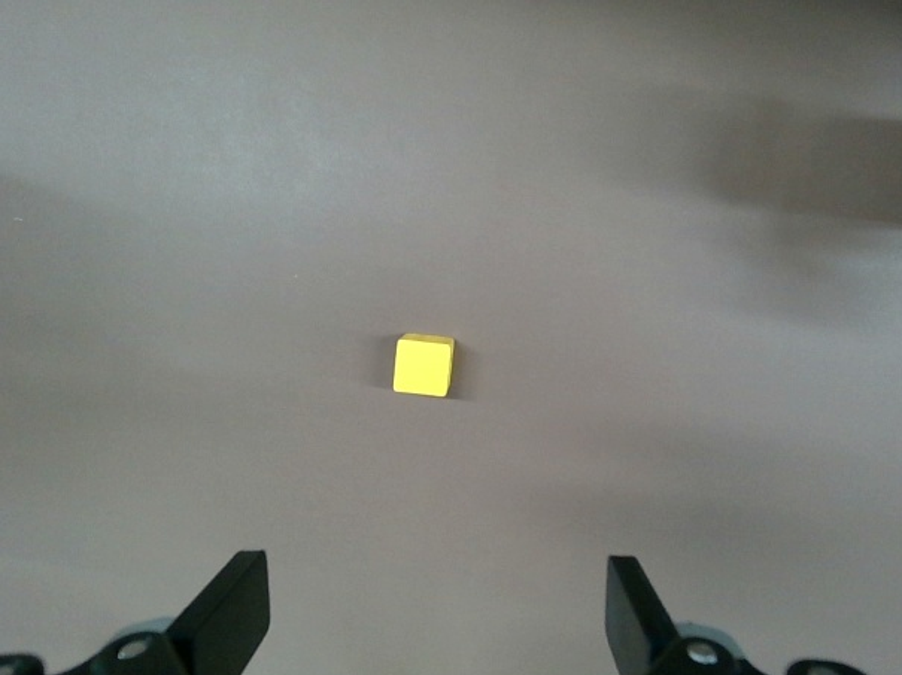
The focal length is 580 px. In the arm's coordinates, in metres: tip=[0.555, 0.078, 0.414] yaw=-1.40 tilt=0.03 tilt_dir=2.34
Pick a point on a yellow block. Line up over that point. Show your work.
Yellow block: at (425, 356)
Going straight down, the gripper lands at: (477, 363)
Offset right in the picture ≈ -0.046 m
Offset up in the picture ≈ 0.013 m
Picture right, in the arm's axes = (cos(yaw), sin(yaw)) = (cos(-1.40), sin(-1.40)) = (0.170, -0.985)
Picture up, in the arm's axes = (-sin(yaw), cos(yaw)) = (0.985, 0.170)
Move = offset right · picture right + offset up · picture up = -0.046 · (0.170, -0.985) + 0.013 · (0.985, 0.170) = (0.005, 0.048) m
New position = tip + move = (0.555, 0.078) + (0.005, 0.048) = (0.560, 0.126) m
Distance to move = √(0.005² + 0.048²) = 0.048 m
Lined up before the move (within 0.02 m)? 0.048 ≥ 0.02, so no
